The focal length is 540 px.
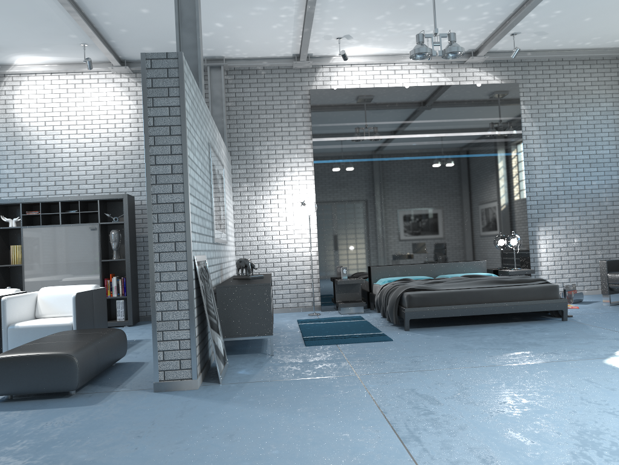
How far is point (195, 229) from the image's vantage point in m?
4.25

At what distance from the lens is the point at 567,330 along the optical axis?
5597 mm

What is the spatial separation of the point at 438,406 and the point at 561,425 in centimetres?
69

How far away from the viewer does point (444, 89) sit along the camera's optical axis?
28.3 ft

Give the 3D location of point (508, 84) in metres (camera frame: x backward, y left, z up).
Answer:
(-8.68, -3.22, 2.39)

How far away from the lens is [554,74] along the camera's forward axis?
29.2 ft

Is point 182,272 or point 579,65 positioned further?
point 579,65

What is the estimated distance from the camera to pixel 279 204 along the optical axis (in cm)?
852

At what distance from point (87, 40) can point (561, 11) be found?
6441 mm

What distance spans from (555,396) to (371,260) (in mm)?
5201

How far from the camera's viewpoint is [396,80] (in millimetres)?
8711

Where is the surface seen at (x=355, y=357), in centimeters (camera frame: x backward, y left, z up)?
(-477, -41, -111)

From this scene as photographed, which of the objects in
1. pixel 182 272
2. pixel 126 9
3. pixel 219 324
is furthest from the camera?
pixel 126 9

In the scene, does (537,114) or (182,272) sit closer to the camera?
(182,272)

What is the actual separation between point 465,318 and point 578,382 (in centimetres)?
328

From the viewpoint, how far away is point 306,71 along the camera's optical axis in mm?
8627

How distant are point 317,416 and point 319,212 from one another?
544cm

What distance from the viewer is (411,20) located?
23.9 feet

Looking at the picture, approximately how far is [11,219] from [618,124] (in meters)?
9.69

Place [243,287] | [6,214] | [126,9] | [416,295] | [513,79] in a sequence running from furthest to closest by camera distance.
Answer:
1. [513,79]
2. [6,214]
3. [126,9]
4. [416,295]
5. [243,287]

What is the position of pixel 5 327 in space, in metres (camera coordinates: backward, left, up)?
(-5.41, 3.07, -0.95)

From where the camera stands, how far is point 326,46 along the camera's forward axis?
317 inches

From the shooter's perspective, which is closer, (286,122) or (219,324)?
(219,324)
